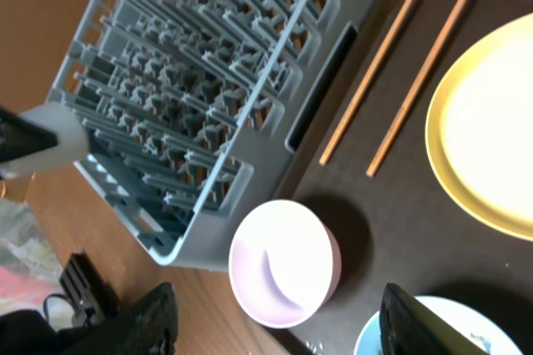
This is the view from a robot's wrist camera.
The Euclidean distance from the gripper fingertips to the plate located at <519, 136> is 0.280 m.
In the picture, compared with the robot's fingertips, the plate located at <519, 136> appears higher.
